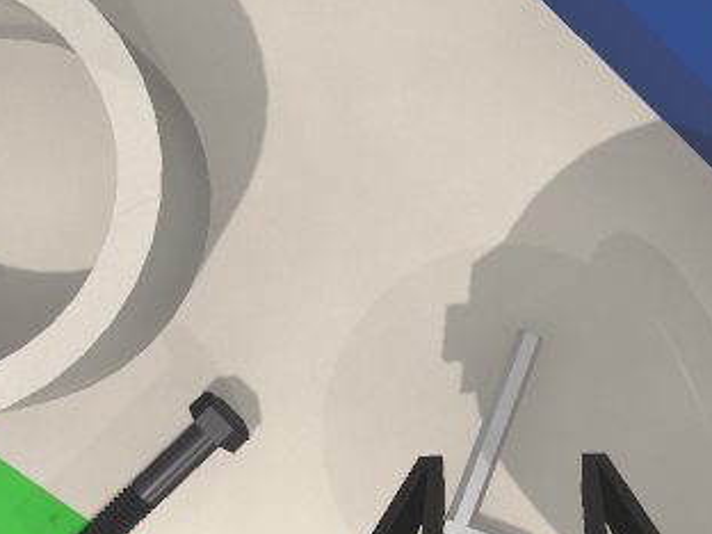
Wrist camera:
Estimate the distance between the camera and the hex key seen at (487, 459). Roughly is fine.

Approx. 23cm.

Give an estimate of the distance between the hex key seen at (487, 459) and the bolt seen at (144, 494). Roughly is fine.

Approx. 7cm.

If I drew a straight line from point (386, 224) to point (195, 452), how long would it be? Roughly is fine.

Approx. 7cm.

